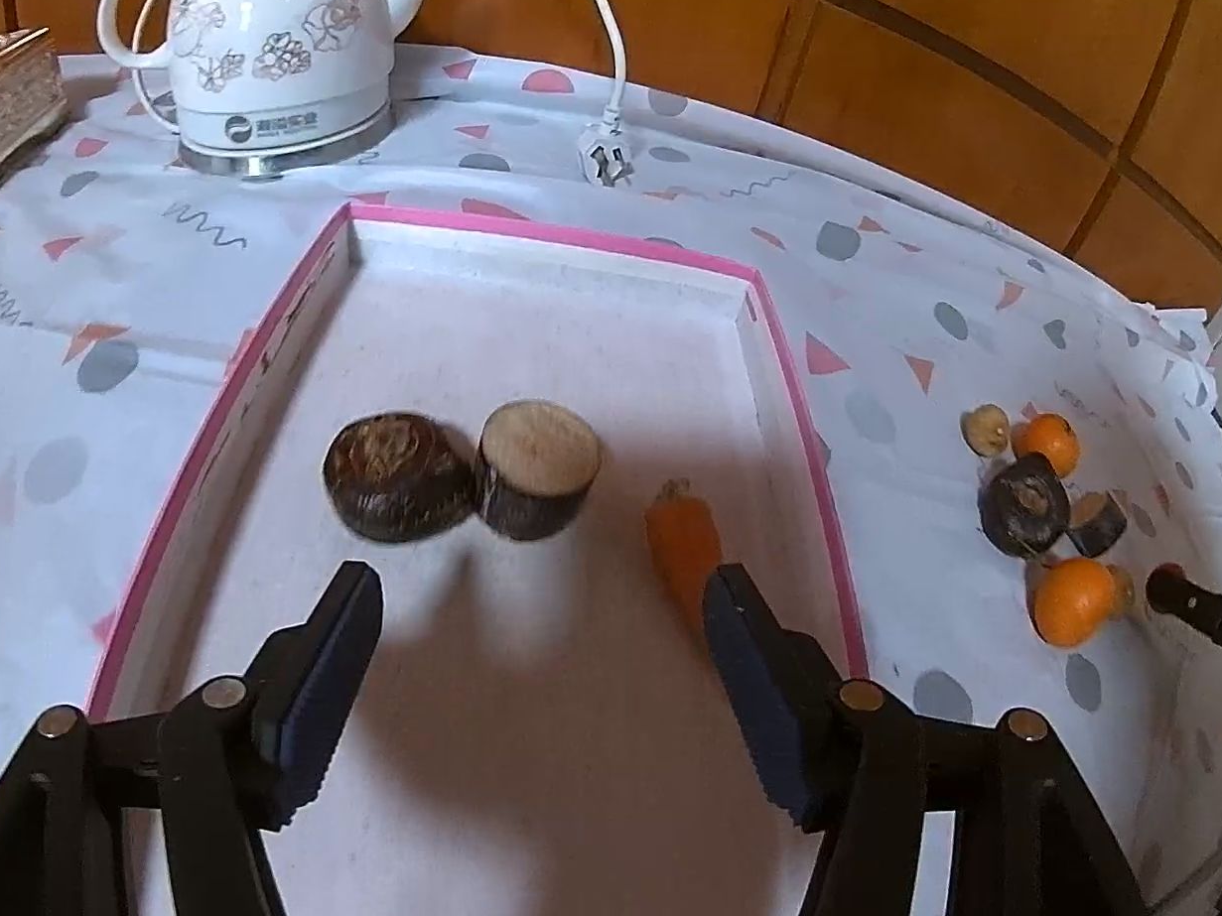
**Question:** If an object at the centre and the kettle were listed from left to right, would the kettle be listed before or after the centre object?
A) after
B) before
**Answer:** B)

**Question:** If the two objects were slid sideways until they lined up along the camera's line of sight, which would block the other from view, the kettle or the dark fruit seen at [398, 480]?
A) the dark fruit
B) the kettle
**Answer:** A)

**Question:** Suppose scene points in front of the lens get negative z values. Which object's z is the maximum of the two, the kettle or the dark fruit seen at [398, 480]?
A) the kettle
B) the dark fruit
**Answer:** B)

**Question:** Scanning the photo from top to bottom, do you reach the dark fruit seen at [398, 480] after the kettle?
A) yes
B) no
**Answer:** A)

